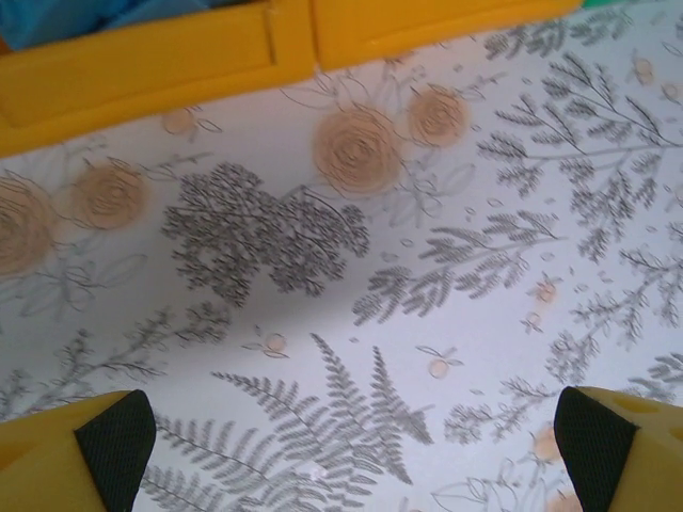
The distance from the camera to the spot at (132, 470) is 9 centimetres.
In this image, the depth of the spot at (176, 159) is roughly 17 centimetres.
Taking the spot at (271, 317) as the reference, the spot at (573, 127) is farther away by 3 centimetres.
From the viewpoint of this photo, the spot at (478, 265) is 19 centimetres away.
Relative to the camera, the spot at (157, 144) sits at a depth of 17 centimetres.
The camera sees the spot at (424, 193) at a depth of 19 centimetres.
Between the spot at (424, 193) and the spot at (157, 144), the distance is 12 centimetres.
